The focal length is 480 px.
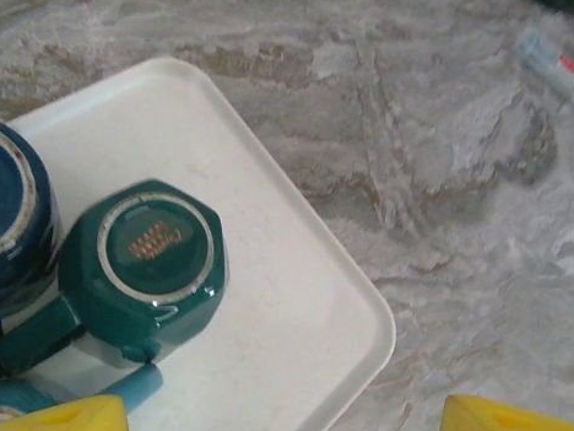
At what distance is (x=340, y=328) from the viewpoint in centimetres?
33.6

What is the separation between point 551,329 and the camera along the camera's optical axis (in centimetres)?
41.6

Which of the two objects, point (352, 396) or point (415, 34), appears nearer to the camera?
point (352, 396)

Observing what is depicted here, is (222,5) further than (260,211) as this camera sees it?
Yes

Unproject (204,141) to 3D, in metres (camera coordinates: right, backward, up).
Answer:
(-0.059, -0.347, 0.052)

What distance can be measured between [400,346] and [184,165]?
0.671 feet

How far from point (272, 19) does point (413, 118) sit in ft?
0.49

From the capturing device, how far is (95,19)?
35.2 centimetres

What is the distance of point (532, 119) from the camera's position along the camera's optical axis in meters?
0.51

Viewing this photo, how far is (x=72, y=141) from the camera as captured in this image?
1.019ft

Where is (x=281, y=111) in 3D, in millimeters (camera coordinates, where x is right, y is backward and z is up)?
(-5, -387, 82)

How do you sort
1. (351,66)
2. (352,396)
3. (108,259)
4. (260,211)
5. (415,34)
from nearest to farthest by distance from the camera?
(108,259)
(352,396)
(260,211)
(351,66)
(415,34)

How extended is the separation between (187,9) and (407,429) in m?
0.36

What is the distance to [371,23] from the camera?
461 millimetres

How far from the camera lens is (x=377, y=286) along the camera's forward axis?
1.194 ft

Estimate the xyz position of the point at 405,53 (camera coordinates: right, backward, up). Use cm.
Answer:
(11.2, -46.5, 15.3)

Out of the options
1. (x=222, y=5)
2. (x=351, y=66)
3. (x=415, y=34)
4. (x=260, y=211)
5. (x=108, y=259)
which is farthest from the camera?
(x=415, y=34)

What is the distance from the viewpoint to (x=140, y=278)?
7.41 inches

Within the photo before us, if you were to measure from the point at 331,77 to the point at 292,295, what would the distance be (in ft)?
0.64

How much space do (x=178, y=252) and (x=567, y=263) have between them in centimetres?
40.0

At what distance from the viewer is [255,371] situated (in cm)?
30.4

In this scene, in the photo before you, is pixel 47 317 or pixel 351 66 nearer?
pixel 47 317

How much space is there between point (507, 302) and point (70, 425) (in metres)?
0.40
